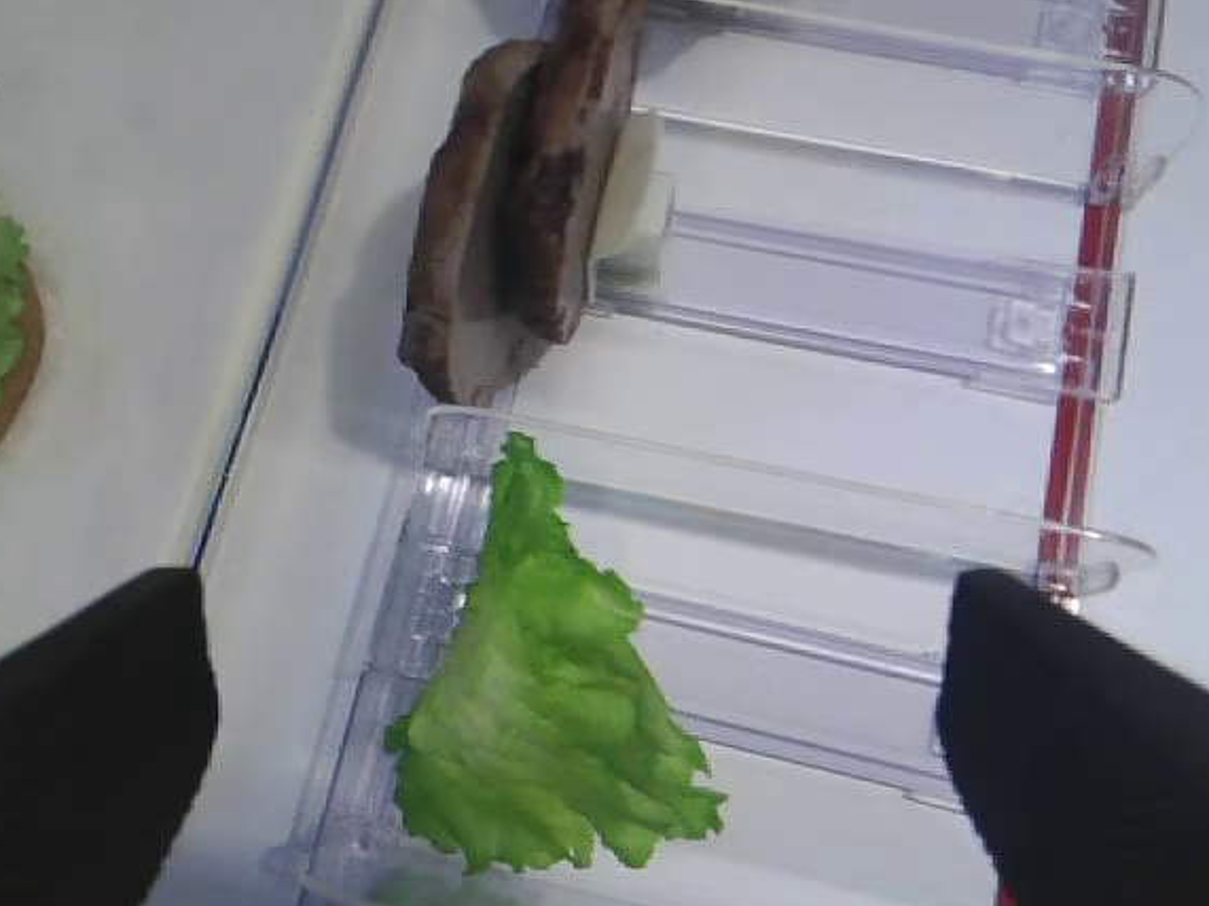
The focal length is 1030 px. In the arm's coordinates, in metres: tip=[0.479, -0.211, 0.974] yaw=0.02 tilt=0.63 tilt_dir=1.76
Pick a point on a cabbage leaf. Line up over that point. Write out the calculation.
Cabbage leaf: at (549, 718)
Where the gripper would land: (628, 684)
Error right in the picture ≈ -0.018 m
Error up in the picture ≈ -0.008 m
Picture right, in the arm's axes = (cos(yaw), sin(yaw)) = (cos(0.02), sin(0.02)) = (1.000, 0.020)
Picture up, in the arm's axes = (-sin(yaw), cos(yaw)) = (-0.020, 1.000)
Move = error right * picture right + error up * picture up = -0.018 * (1.000, 0.020) + (-0.008) * (-0.020, 1.000) = (-0.018, -0.008) m
Target = tip + move = (0.479, -0.211) + (-0.018, -0.008) = (0.461, -0.219) m
Length of the move = sqrt((-0.018)^2 + (-0.008)^2) = 0.01970 m
Lined up to begin with (within 0.02 m)? 0.01970 < 0.02, so yes
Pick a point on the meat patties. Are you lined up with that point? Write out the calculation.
Meat patties: at (519, 219)
Where the gripper would land: (628, 684)
Error right in the picture ≈ -0.025 m
Error up in the picture ≈ 0.099 m
Picture right, in the arm's axes = (cos(yaw), sin(yaw)) = (cos(0.02), sin(0.02)) = (1.000, 0.020)
Picture up, in the arm's axes = (-sin(yaw), cos(yaw)) = (-0.020, 1.000)
Move = error right * picture right + error up * picture up = -0.025 * (1.000, 0.020) + 0.099 * (-0.020, 1.000) = (-0.027, 0.099) m
Target = tip + move = (0.479, -0.211) + (-0.027, 0.099) = (0.452, -0.112) m
Length of the move = sqrt((-0.027)^2 + 0.099^2) = 0.103 m
Lined up (within 0.02 m)? 0.103 >= 0.02, so no
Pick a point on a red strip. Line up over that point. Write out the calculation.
Red strip: at (1083, 356)
Where the gripper would land: (628, 684)
Error right in the picture ≈ 0.123 m
Error up in the picture ≈ 0.091 m
Picture right, in the arm's axes = (cos(yaw), sin(yaw)) = (cos(0.02), sin(0.02)) = (1.000, 0.020)
Picture up, in the arm's axes = (-sin(yaw), cos(yaw)) = (-0.020, 1.000)
Move = error right * picture right + error up * picture up = 0.123 * (1.000, 0.020) + 0.091 * (-0.020, 1.000) = (0.121, 0.093) m
Target = tip + move = (0.479, -0.211) + (0.121, 0.093) = (0.600, -0.118) m
Length of the move = sqrt(0.121^2 + 0.093^2) = 0.153 m
Lined up to begin with (within 0.02 m)? 0.153 >= 0.02, so no
